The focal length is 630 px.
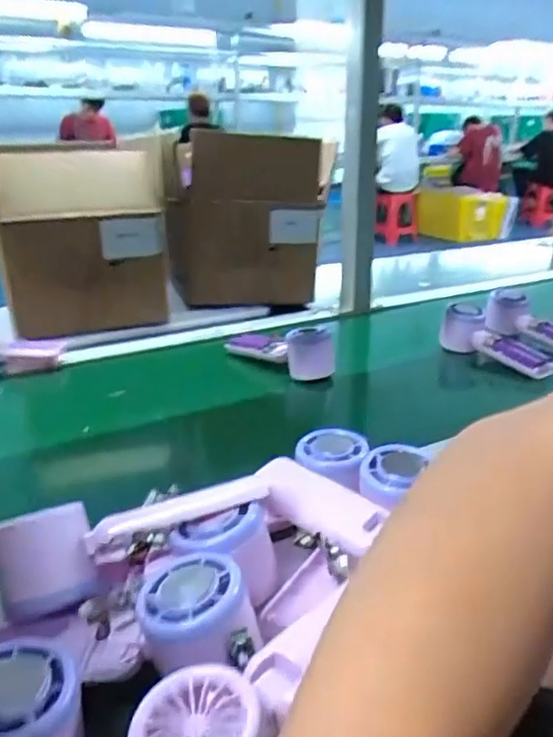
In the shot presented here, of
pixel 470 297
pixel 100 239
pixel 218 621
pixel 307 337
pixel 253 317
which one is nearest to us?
pixel 218 621

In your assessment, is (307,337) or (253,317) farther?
(253,317)

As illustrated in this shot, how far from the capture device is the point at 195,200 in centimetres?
91.0

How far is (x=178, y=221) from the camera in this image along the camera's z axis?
0.941 meters

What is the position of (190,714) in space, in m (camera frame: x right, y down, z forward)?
(-0.036, 0.144, 0.266)

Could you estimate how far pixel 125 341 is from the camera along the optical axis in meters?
0.867

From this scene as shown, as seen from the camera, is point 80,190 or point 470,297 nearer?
point 80,190

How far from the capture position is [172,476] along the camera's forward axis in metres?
0.731

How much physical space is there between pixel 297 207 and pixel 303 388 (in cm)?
33.4

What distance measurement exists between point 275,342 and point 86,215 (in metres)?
0.296

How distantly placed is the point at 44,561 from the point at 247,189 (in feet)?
2.528

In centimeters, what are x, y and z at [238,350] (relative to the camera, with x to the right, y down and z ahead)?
(-4.9, -2.4, 80.9)

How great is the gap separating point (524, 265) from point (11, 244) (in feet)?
4.305

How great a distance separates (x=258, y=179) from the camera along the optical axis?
3.332 feet

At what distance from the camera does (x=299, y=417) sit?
77.4 centimetres

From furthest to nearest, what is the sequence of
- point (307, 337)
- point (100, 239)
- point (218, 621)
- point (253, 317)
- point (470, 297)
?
point (470, 297) > point (253, 317) > point (100, 239) > point (307, 337) > point (218, 621)

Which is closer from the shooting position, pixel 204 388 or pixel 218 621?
pixel 218 621

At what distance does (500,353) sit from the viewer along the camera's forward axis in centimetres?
80.1

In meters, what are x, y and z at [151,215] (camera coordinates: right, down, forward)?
(-0.167, -0.205, 0.834)

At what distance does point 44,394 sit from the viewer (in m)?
0.772

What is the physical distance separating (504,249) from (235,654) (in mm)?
1507

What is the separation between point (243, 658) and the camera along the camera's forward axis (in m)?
0.310

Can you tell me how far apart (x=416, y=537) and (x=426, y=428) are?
0.670 metres
